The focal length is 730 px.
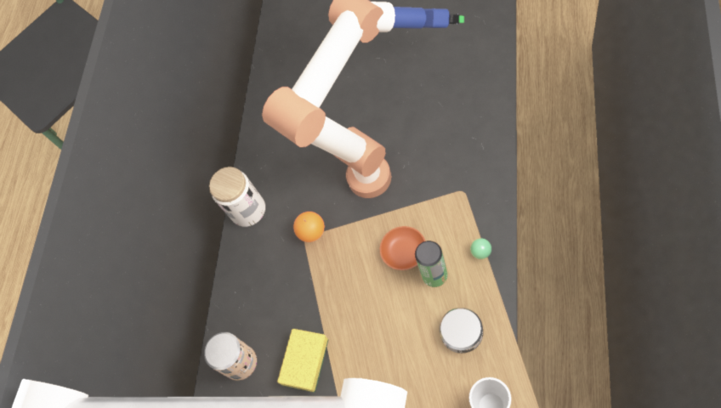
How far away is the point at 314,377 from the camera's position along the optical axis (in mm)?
1432

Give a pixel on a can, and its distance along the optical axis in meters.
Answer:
[431, 263], 1.377 meters

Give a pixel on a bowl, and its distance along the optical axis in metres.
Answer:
(400, 247), 1.542 metres

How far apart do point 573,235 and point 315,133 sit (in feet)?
4.645

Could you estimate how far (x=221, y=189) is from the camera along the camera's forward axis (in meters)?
1.527

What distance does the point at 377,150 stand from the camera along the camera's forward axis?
4.867 feet

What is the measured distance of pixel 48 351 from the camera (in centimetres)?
117.5

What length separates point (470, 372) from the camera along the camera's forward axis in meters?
1.410

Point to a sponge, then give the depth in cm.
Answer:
(303,360), 145.0 cm

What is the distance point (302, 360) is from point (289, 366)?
28 mm

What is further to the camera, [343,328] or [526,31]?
[526,31]

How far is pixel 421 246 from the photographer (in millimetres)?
1395

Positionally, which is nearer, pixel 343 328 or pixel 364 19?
pixel 364 19

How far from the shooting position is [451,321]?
142.4cm

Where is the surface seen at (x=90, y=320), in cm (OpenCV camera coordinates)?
(-47.9, 20.8, 129.1)

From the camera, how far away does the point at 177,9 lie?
162.6cm

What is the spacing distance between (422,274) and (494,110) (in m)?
0.442

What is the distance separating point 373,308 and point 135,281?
481 millimetres

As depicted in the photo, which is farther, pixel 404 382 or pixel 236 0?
pixel 236 0

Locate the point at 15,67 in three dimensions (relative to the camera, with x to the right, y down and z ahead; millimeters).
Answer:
(-1225, -485, 2584)
